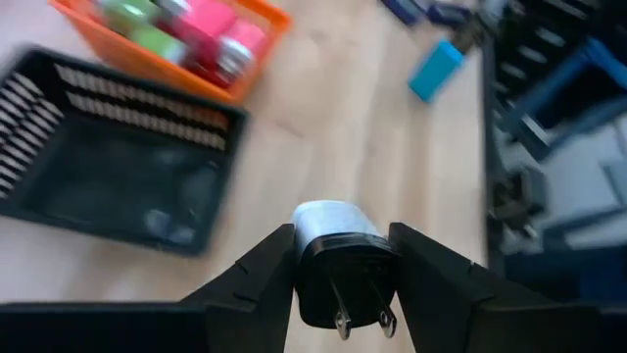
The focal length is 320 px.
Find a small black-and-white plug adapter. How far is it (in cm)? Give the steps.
Location: (341, 257)
Opposite edges: (296, 271), (396, 267)
Size in pixels = sqrt((396 - 296)^2 + (271 - 267)^2) = 100 px
Real size ≈ 2.9 cm
Depth = focal length * real size / size in pixels = 320 * 2.9 / 100 = 9.3 cm
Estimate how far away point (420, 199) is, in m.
0.309
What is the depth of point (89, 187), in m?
0.229
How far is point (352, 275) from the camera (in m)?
0.088
